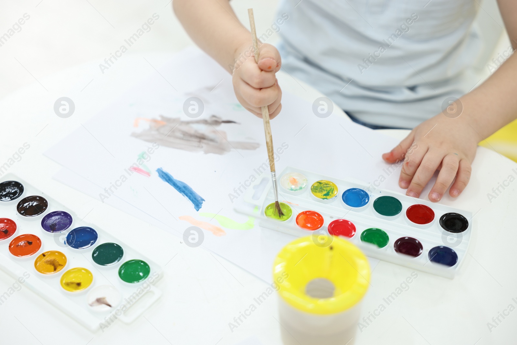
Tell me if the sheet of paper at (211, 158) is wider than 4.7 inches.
yes
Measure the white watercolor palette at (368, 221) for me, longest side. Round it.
about 7 inches
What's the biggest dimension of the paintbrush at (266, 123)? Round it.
about 7 inches
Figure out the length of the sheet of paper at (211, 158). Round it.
about 13 inches
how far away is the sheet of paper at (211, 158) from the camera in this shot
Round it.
about 22 inches
